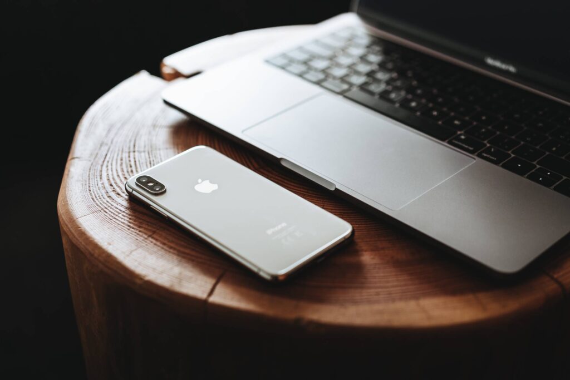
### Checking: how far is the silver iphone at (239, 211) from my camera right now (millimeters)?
I'd estimate 514 millimeters.

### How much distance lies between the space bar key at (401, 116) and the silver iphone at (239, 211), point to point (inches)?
They're about 6.5 inches apart.

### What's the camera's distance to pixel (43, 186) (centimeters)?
Approximately 76.1 centimeters.

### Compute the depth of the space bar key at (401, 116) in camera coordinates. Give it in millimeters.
The space bar key at (401, 116) sits about 611 millimeters away.

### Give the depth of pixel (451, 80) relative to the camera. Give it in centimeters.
Approximately 66.6 centimeters.

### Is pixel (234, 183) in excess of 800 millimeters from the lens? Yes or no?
No

